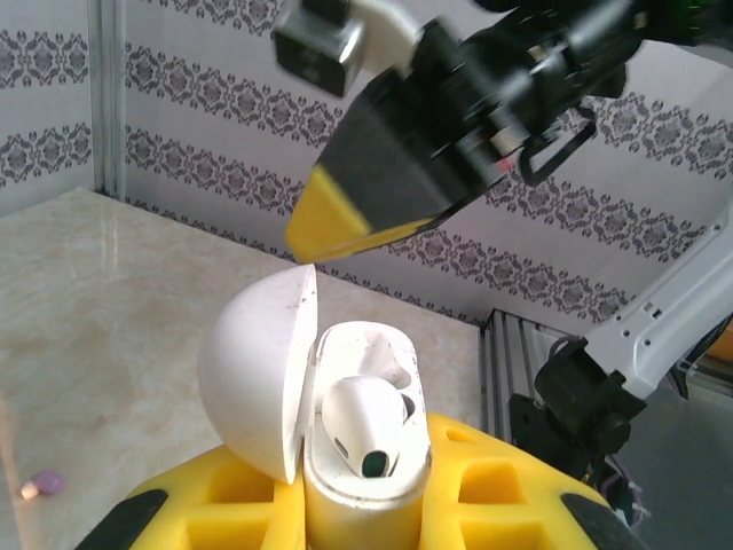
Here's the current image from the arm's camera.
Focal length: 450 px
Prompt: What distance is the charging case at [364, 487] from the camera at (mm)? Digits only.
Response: 64

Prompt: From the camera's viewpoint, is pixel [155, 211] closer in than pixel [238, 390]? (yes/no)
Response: no

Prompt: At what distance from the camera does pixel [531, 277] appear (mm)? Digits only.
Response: 732

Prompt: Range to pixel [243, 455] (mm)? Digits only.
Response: 65

